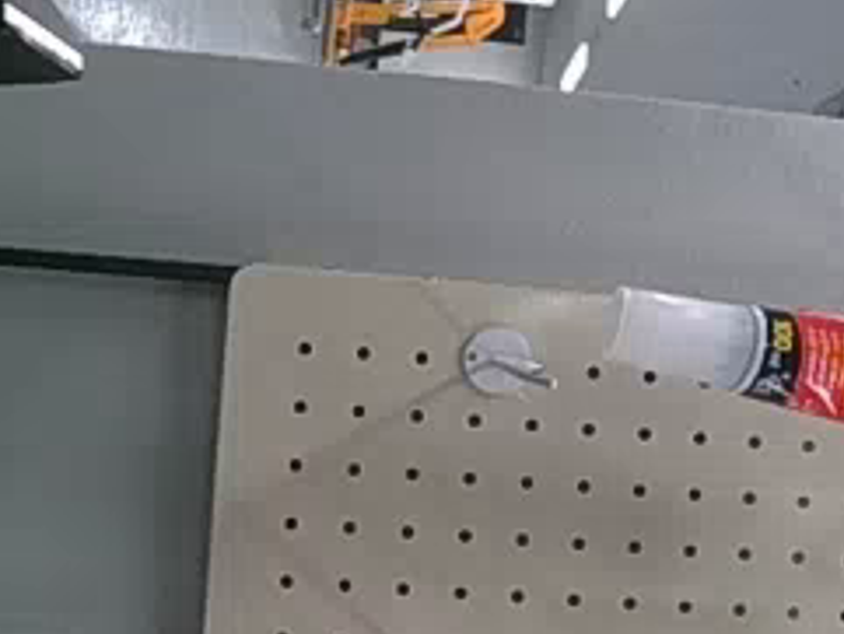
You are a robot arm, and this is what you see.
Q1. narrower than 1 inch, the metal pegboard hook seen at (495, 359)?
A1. No.

